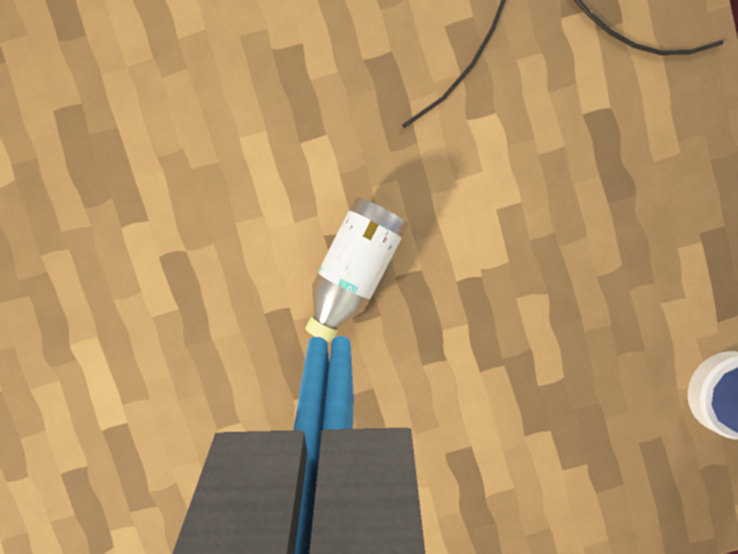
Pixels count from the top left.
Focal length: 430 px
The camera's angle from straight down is 4 deg.
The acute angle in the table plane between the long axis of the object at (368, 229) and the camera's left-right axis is 63 deg.
